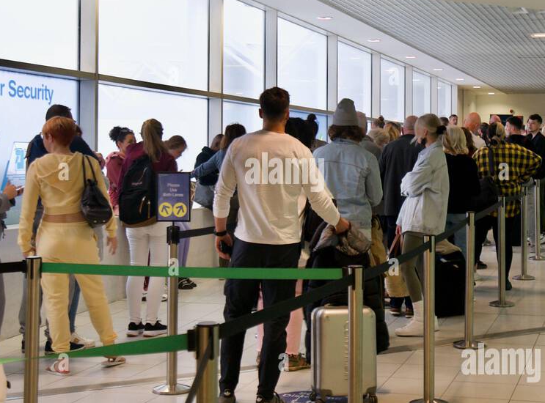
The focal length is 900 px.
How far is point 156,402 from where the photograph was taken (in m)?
5.12

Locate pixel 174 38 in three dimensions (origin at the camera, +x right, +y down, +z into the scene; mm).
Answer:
(-1212, -2029, 11202)

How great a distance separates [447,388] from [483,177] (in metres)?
3.60

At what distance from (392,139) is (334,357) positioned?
15.6 feet

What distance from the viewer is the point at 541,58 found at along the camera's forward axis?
1907 cm

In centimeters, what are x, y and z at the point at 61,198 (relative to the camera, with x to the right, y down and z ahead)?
(-134, -2, 573)

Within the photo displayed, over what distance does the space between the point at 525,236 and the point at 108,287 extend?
4.36m

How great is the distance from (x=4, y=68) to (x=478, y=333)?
4.68 meters

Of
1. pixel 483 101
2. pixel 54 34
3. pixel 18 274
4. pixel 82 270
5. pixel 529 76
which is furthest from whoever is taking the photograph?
pixel 483 101

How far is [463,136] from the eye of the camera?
7.30 metres

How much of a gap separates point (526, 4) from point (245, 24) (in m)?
5.66

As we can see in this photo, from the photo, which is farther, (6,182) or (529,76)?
(529,76)

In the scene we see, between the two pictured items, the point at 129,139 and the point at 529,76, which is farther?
the point at 529,76

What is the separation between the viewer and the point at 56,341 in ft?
19.3

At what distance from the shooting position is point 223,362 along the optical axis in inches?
193

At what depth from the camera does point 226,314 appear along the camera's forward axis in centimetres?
487

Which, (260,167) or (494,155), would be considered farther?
(494,155)

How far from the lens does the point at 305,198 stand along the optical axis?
4940mm

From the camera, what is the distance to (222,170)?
16.1 ft

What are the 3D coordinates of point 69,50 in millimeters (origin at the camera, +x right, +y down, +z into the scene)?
(-2037, -1518, 9046)

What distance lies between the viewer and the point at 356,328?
3696mm

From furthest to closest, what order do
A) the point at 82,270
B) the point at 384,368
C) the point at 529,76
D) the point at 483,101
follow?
the point at 483,101 → the point at 529,76 → the point at 384,368 → the point at 82,270

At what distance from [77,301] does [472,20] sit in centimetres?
900
